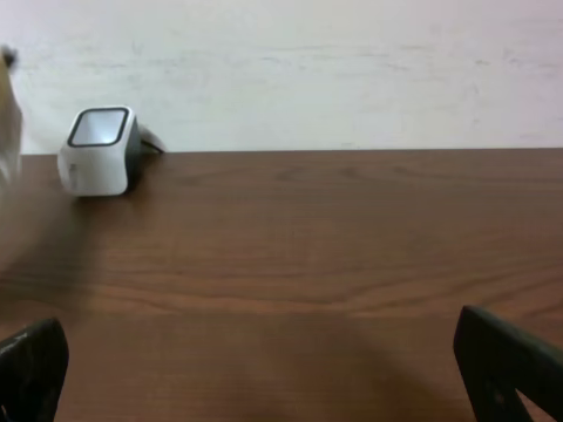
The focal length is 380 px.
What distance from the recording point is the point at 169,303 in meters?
0.33

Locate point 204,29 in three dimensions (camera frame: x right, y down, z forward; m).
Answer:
(-0.106, -0.250, 0.515)

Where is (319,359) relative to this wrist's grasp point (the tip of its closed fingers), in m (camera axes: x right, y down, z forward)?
(0.035, 0.074, 0.187)

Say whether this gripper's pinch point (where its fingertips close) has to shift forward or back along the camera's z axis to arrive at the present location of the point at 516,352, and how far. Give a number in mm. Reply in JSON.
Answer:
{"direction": "back", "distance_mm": 18}

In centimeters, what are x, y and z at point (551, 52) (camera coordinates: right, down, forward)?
(36.4, -21.5, 53.8)

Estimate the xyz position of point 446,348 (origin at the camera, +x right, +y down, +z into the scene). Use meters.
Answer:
(0.121, 0.102, 0.290)

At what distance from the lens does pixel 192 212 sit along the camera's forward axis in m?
0.46

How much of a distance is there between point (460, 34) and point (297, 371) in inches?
19.21

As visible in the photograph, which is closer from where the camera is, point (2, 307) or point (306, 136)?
point (2, 307)

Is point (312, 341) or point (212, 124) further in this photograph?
point (212, 124)

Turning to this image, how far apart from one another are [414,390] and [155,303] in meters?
0.21

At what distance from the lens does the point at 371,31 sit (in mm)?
520

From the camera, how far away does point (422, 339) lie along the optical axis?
0.975 ft

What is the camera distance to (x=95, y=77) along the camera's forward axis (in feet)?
1.79

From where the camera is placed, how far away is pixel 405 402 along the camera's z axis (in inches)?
10.00

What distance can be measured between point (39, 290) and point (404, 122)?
524 millimetres

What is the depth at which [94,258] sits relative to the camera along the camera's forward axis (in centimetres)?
38.2

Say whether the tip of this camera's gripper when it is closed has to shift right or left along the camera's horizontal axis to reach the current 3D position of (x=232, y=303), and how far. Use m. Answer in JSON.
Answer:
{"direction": "left", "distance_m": 0.035}

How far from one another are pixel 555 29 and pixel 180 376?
0.61m

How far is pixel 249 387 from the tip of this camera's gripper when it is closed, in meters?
0.19

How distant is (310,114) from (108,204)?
12.50 inches

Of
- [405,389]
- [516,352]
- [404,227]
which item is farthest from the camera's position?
[404,227]

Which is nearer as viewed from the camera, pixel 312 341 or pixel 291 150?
pixel 312 341

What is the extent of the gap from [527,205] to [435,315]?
0.777ft

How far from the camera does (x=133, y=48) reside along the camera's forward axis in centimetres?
52.7

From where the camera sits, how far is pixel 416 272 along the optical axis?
363mm

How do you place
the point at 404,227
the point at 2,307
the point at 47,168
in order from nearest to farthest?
the point at 2,307
the point at 404,227
the point at 47,168
